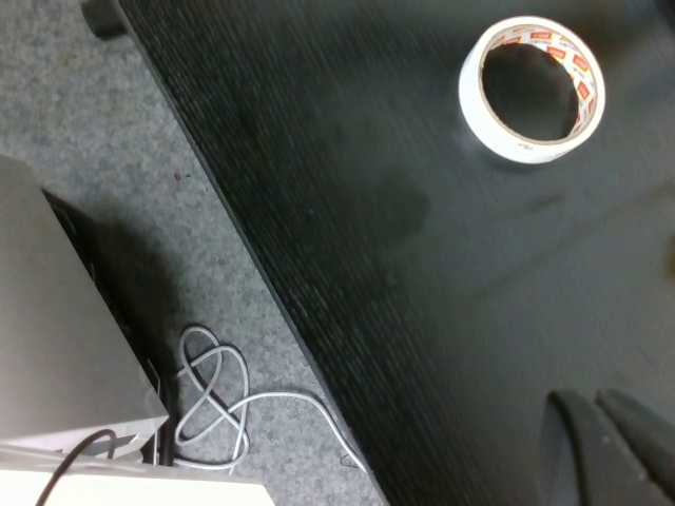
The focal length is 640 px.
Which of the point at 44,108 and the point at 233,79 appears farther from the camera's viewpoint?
the point at 44,108

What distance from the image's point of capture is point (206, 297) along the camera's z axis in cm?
105.3

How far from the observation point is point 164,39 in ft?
1.287

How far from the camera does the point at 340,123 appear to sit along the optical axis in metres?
0.408

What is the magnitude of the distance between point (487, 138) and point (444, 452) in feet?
0.667

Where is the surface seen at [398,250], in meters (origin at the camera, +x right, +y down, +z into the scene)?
(0.043, -0.007, 0.399)

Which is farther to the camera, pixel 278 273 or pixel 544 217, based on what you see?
pixel 544 217

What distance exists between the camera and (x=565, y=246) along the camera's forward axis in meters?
0.427

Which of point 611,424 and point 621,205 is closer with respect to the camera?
point 611,424

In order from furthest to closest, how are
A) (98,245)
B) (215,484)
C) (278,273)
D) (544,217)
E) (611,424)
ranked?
(98,245)
(544,217)
(278,273)
(215,484)
(611,424)

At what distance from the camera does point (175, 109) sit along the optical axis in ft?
1.267

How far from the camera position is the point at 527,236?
0.421 meters

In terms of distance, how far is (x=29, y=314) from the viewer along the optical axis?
0.670m

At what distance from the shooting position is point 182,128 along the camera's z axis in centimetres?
39.2

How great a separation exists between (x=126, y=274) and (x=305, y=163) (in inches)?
28.86

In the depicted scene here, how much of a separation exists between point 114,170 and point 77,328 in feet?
1.312

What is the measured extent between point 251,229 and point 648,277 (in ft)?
0.890

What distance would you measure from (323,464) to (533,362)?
26.82 inches

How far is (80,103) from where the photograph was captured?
1096 mm

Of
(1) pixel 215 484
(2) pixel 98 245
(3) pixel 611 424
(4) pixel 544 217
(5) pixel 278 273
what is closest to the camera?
(3) pixel 611 424

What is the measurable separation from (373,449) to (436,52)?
0.263 m

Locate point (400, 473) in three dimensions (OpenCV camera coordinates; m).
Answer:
(0.041, 0.123, 0.371)

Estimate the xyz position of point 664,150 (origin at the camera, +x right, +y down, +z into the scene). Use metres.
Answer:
(0.240, -0.080, 0.460)
